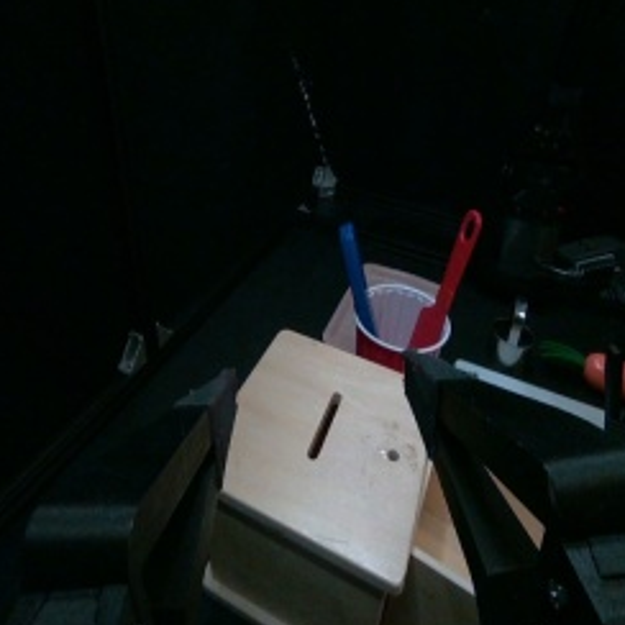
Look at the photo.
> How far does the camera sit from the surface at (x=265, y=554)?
Approx. 10.2 in
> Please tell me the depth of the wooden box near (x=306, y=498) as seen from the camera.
Approx. 9.8 in
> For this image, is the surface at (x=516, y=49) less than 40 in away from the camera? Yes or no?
Yes
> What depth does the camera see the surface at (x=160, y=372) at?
Approx. 19.1 in
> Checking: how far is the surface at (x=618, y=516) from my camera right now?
Approx. 2.8 in
